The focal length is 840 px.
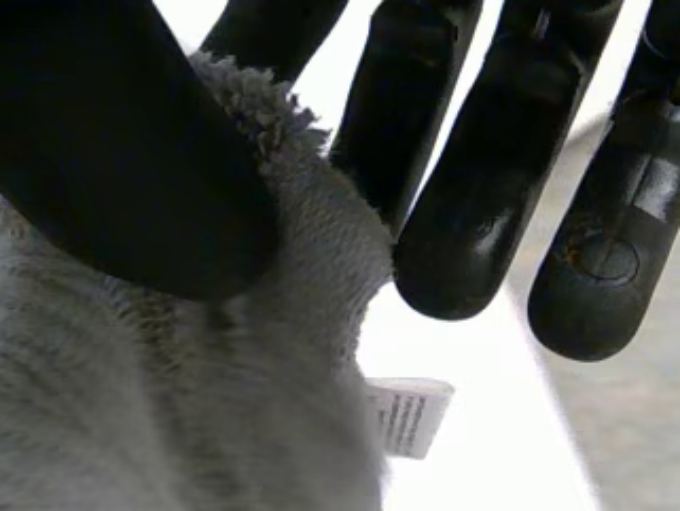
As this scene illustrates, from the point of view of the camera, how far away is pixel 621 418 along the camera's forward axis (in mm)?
675

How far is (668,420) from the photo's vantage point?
652 mm

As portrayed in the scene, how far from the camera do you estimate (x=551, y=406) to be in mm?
693

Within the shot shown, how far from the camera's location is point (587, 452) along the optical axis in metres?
0.677

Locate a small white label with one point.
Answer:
(407, 412)
